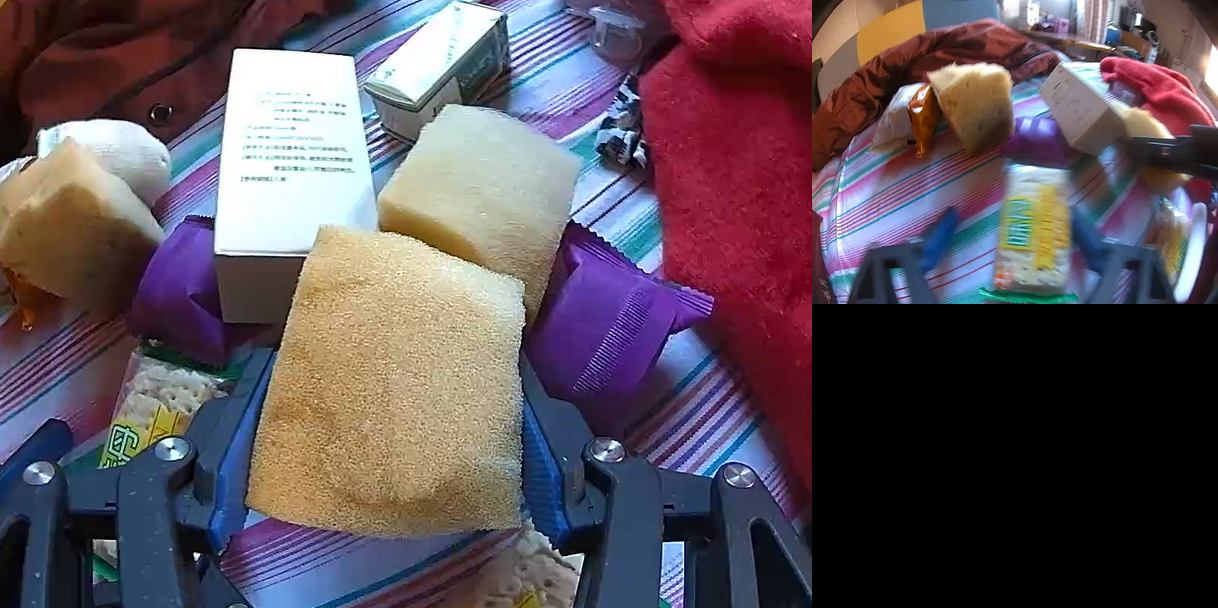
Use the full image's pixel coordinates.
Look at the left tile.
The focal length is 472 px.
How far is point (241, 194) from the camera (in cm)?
13.9
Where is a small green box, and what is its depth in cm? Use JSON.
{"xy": [438, 65], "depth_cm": 19.2}
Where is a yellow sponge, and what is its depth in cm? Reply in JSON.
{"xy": [389, 378], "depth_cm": 9.4}
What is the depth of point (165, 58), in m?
0.26
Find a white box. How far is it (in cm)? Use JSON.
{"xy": [290, 173], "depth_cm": 14.8}
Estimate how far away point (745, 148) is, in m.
0.13
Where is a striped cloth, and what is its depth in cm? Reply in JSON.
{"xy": [5, 372], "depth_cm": 21.1}
